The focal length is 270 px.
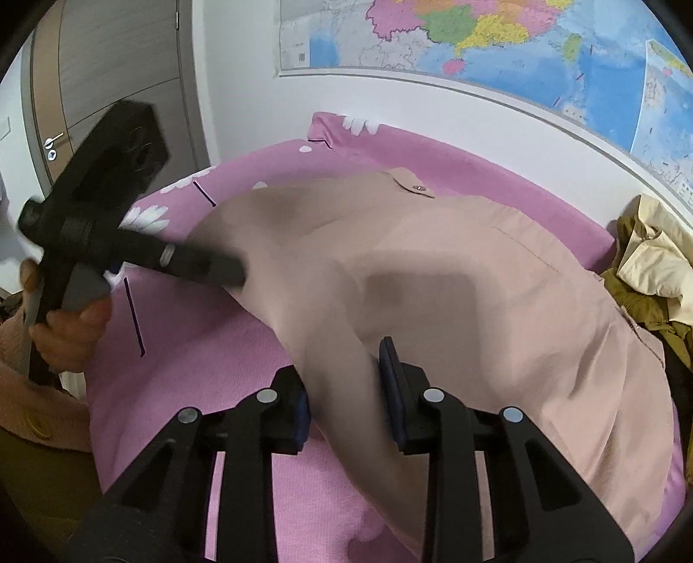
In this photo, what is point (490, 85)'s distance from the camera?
257mm

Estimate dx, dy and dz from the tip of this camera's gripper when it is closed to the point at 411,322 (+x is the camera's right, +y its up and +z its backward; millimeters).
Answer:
(37, 13, -28)

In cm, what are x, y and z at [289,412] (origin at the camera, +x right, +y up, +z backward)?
(-1.7, -3.7, -7.0)

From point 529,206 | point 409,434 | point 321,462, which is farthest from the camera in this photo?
point 529,206

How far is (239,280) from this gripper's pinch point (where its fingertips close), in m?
0.069

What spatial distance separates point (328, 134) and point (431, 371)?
0.561m

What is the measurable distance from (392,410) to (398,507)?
36 millimetres

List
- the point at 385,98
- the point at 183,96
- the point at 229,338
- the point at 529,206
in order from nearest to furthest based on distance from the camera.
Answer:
the point at 229,338, the point at 529,206, the point at 385,98, the point at 183,96

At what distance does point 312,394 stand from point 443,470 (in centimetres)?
5.2

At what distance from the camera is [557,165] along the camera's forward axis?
0.256m

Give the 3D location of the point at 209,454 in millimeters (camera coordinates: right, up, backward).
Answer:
(-39, -49, -57)

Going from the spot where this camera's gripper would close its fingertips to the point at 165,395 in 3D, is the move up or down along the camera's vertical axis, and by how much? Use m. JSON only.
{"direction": "down", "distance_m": 0.041}

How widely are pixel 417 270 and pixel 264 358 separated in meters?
0.118

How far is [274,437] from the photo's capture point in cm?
6.1

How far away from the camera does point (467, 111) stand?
0.311 metres

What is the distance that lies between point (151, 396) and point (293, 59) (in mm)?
734

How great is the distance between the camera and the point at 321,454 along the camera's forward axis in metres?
0.122

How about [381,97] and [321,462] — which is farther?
[381,97]

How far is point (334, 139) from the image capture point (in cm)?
52.8

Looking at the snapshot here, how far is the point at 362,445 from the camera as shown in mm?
76

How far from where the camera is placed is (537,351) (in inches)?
5.22

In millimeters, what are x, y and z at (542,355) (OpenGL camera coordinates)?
(121, -45, -130)

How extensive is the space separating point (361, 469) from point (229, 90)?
1.169 metres

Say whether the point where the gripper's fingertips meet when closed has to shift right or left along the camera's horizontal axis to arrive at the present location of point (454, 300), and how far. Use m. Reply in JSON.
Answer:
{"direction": "right", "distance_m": 0.067}

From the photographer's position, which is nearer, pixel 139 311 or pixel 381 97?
pixel 139 311

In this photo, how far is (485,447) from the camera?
2.39 inches

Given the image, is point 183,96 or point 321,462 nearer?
point 321,462
